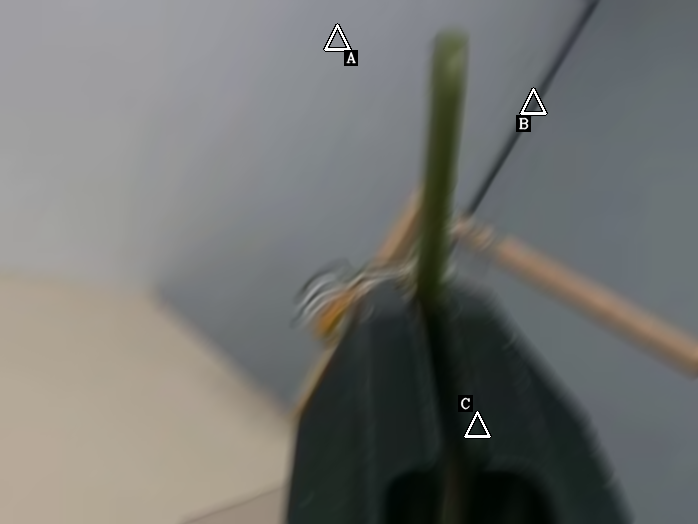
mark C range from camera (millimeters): 63
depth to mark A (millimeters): 827
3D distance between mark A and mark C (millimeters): 832
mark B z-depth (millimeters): 1293
